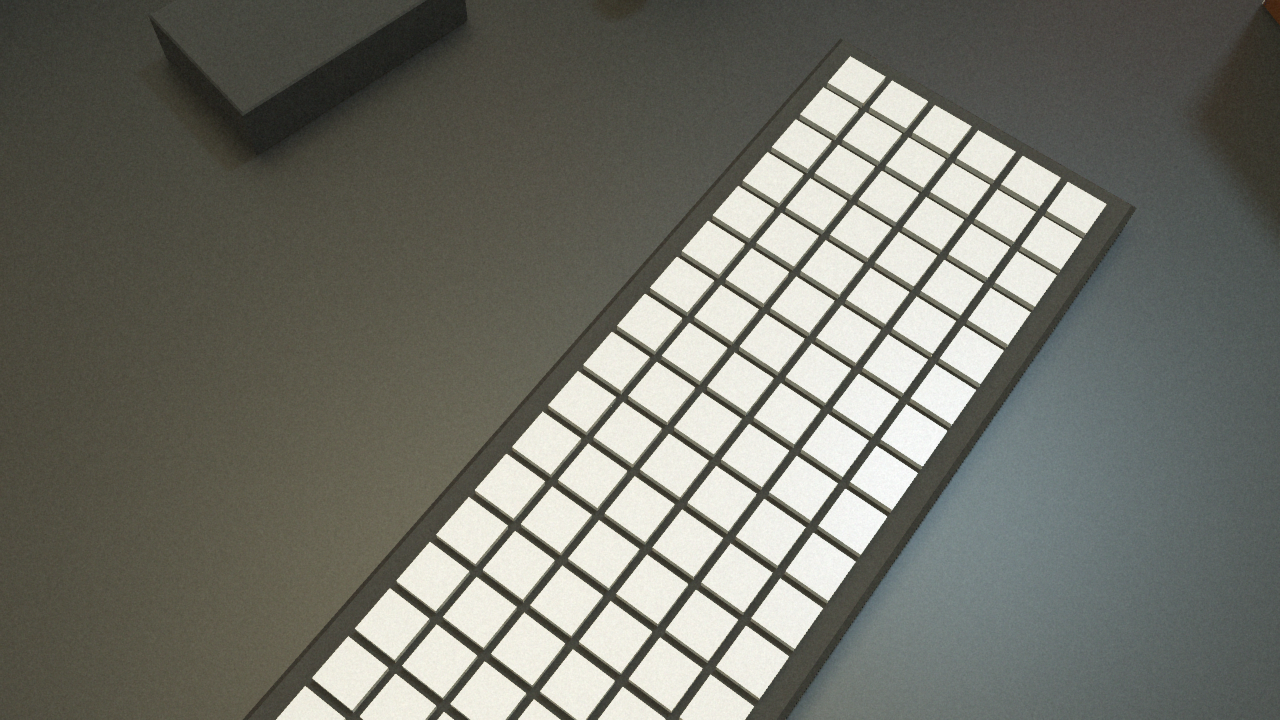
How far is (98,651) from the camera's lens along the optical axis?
1.403 ft

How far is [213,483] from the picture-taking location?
455 mm

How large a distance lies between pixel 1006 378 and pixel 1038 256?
0.050 metres

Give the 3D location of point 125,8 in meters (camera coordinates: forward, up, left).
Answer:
(0.546, 0.141, 0.206)

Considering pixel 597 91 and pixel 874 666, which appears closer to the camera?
pixel 874 666

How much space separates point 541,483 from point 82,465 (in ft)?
0.510

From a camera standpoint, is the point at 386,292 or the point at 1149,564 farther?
the point at 386,292

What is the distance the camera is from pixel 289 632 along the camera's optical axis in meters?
0.432

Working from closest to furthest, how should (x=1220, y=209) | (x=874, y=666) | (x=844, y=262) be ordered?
(x=874, y=666) → (x=844, y=262) → (x=1220, y=209)

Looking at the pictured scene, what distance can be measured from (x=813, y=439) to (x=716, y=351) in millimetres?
45

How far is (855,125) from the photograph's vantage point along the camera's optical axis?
20.07 inches

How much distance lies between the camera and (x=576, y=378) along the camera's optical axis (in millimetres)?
458

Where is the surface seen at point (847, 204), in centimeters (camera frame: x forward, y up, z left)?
(49.7, 5.7, -7.6)

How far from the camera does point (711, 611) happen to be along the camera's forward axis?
42.2 centimetres

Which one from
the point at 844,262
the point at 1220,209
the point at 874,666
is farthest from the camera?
the point at 1220,209

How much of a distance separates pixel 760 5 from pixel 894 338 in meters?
0.166

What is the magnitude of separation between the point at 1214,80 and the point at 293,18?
363mm

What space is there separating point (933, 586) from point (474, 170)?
22.6 cm

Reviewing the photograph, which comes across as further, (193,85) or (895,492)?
(193,85)

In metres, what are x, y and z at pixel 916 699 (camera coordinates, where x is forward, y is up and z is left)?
(0.429, -0.107, -0.087)

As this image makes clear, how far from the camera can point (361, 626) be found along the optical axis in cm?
41.7

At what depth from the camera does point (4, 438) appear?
460mm

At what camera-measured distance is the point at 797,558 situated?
0.431 meters
